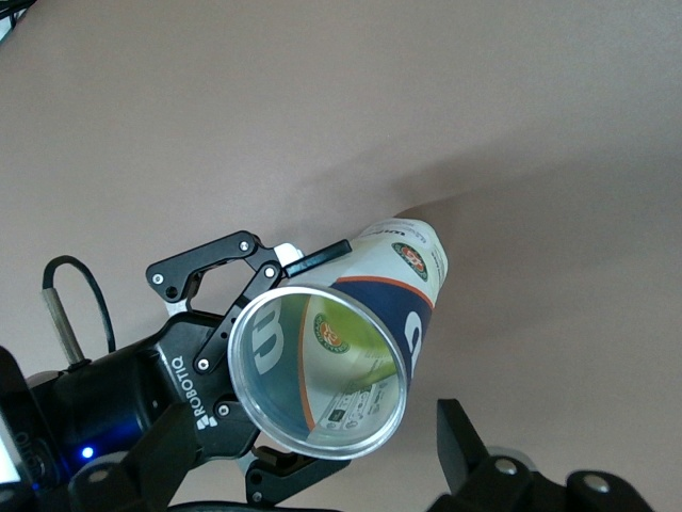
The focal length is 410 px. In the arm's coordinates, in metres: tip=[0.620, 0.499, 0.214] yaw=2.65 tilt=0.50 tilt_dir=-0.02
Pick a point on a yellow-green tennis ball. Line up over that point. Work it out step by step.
Yellow-green tennis ball: pixel (356, 339)
Going straight down, the gripper lands at: (342, 375)
Offset right in the picture ≈ 0.002 m
Offset up in the picture ≈ 0.011 m
Picture right, in the arm's axes = (cos(yaw), sin(yaw)) = (cos(2.65), sin(2.65)) = (-0.882, 0.472)
Picture up, in the arm's axes = (-sin(yaw), cos(yaw)) = (-0.472, -0.882)
Move = offset right × picture right + offset up × picture up = 0.002 × (-0.882, 0.472) + 0.011 × (-0.472, -0.882) = (-0.007, -0.009) m
Goal = tip + move = (0.620, 0.499) + (-0.007, -0.009) = (0.613, 0.490) m
Length of the move = √((-0.007)² + (-0.009)²) = 0.011 m
Lined up before the move (within 0.02 m)? 0.011 < 0.02, so yes
